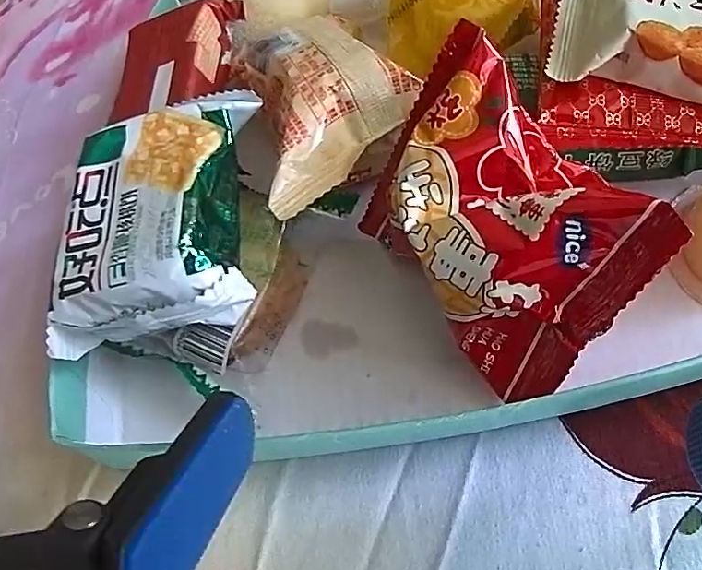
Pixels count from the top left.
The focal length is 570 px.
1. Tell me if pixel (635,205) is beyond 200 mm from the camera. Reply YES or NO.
NO.
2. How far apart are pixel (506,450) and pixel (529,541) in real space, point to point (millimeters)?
Approximately 25 mm.
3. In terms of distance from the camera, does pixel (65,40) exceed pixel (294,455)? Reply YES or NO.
YES.
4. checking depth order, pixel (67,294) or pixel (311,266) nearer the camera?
Pixel (67,294).
